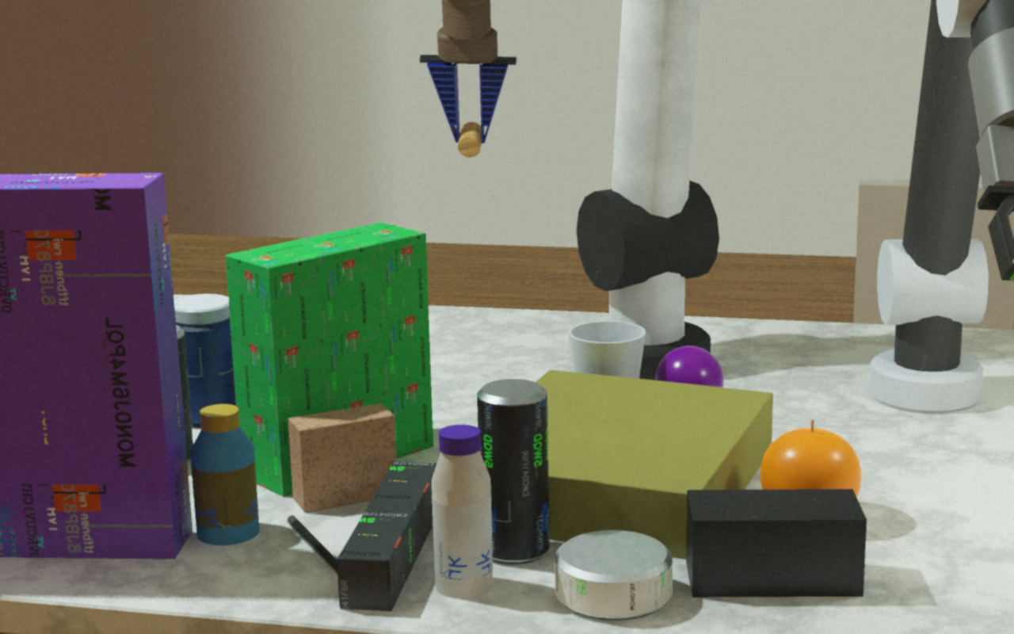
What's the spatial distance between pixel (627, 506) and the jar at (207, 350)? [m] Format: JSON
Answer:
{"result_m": 0.48}
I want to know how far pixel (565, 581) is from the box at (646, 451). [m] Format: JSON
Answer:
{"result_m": 0.19}
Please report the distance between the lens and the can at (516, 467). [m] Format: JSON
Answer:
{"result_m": 1.20}
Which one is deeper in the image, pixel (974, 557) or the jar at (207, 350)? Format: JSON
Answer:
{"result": "jar at (207, 350)"}
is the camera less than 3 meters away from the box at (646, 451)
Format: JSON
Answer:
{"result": true}
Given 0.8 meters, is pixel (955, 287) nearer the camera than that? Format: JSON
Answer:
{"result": false}
